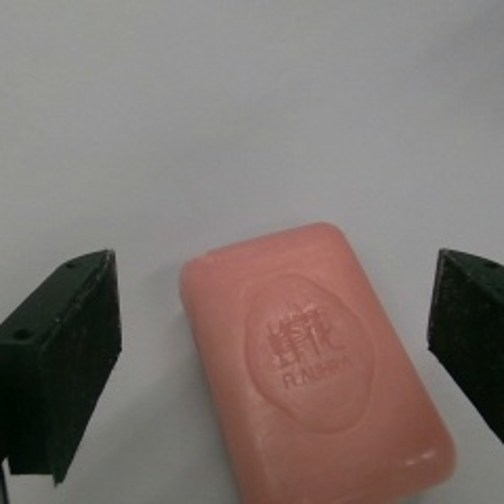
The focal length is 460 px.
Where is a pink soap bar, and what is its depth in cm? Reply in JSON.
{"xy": [332, 427], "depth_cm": 11.1}
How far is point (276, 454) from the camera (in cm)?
10.8
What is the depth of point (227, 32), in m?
0.23
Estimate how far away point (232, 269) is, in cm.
13.3
